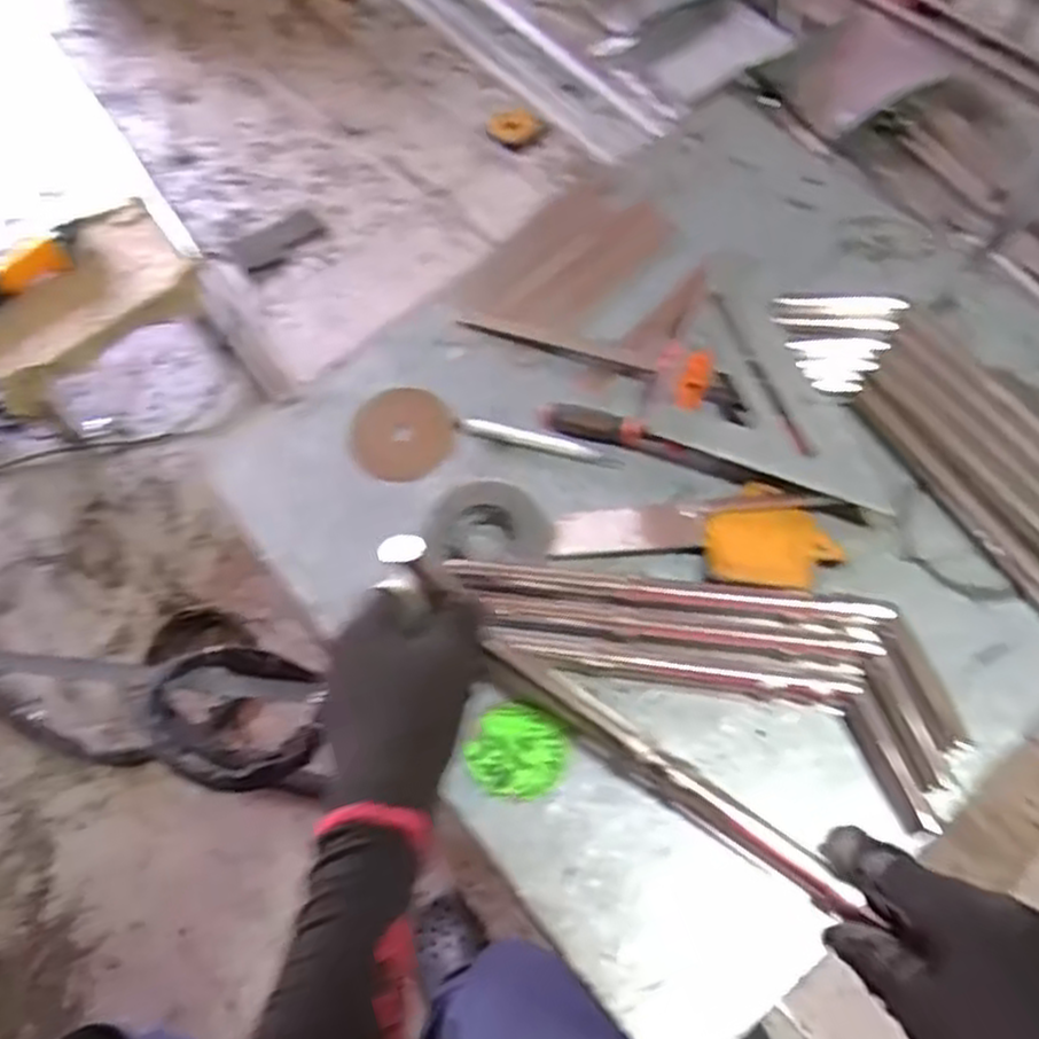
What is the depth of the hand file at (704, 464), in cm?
67.7
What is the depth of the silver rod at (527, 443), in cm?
70.2
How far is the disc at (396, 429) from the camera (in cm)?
71.2
